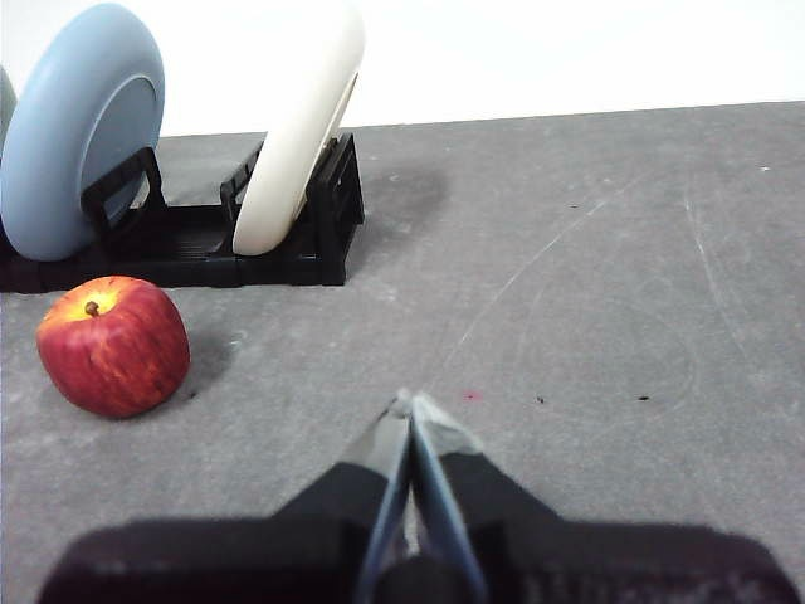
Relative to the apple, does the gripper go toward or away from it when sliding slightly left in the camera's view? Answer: Toward.
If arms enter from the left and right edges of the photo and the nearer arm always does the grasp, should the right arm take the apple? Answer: No.
